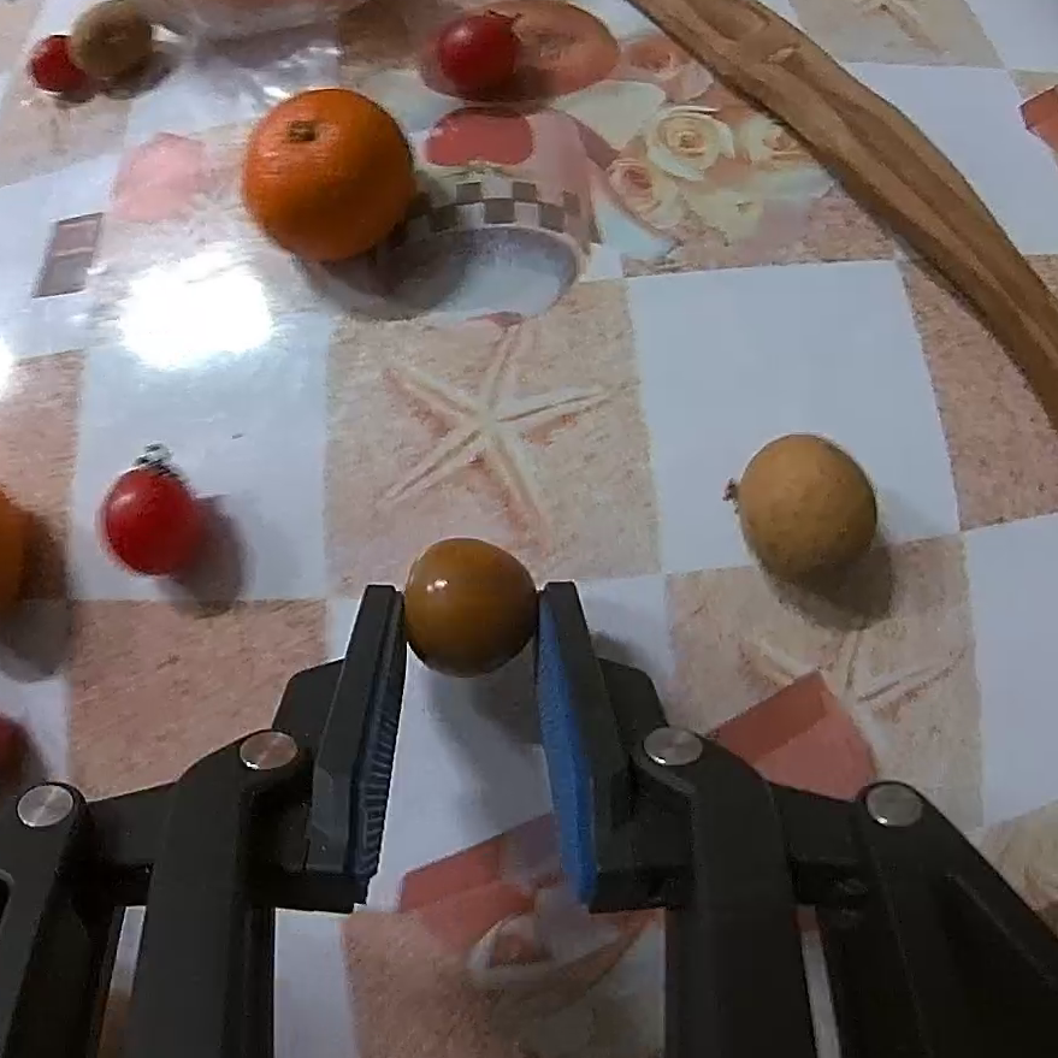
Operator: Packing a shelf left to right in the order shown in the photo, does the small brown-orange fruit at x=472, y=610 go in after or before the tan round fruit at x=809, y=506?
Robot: Before
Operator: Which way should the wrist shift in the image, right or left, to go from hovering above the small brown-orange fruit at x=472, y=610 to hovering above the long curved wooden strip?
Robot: Right
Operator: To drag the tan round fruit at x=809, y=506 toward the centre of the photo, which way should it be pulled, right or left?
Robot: Left
